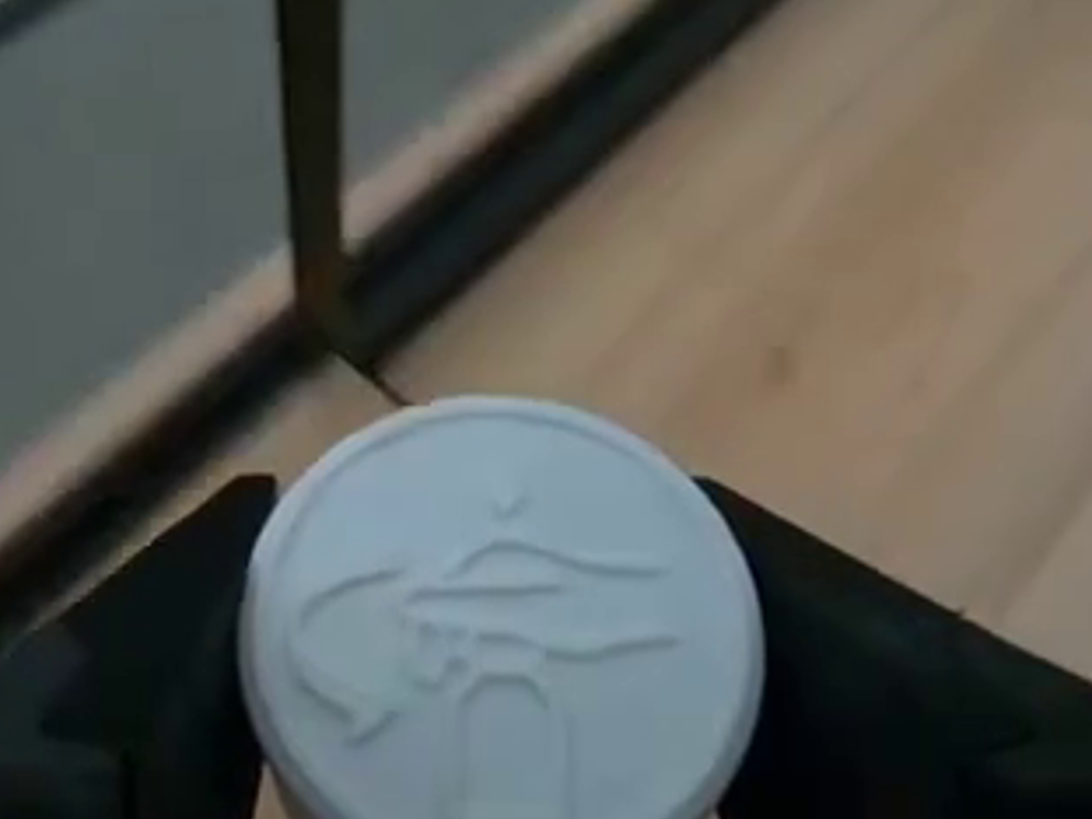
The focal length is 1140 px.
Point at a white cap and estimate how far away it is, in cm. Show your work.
Position in the image: (502, 628)
Edge pixels: (243, 649), (761, 649)
Apparent span = 761 - 243 = 518 px
Real span ≈ 3.6 cm
Depth = focal length × real span / apparent span = 1140 × 3.6 / 518 = 7.9 cm
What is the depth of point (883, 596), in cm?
8.0
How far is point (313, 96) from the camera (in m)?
0.14
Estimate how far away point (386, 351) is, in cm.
25.2
